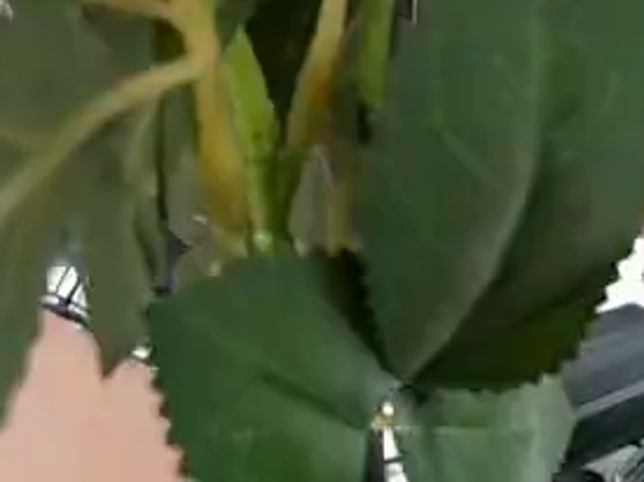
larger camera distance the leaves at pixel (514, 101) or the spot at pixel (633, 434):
The spot at pixel (633, 434).
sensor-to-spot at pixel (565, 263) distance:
3.5 inches.
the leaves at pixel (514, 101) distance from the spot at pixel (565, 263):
0.8 inches.
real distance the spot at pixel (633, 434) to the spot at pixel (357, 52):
28.4 inches.
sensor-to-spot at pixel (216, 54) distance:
3.7 inches.
